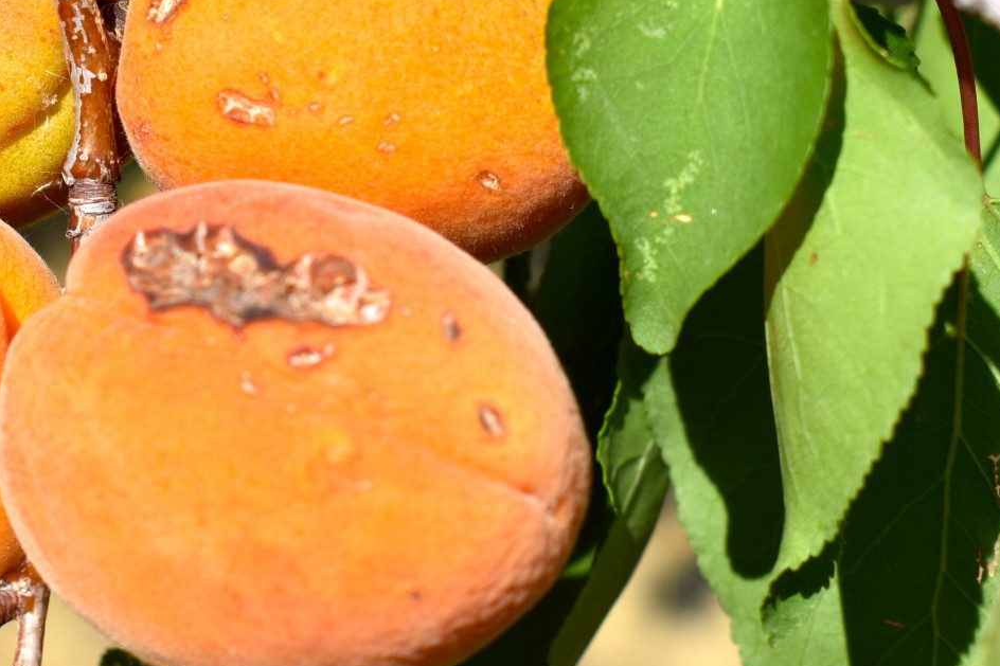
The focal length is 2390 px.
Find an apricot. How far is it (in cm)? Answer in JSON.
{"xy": [290, 442], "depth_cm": 18.7}
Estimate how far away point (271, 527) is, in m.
0.186
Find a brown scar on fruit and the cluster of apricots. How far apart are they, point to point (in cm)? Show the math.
Brown scar on fruit: at (249, 280), depth ≈ 19.4 cm
Cluster of apricots: at (189, 331), depth ≈ 19.3 cm
Offset across the image ≈ 0.6 cm
Depth offset = 19.4 − 19.3 = 0.1 cm
Distance = √(offset across the image² + depth offset²) = √(0.6² + 0.1²) = 0.6 cm
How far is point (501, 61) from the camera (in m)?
0.207
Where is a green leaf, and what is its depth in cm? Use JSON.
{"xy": [913, 505], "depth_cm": 21.7}
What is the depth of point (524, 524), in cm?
19.1
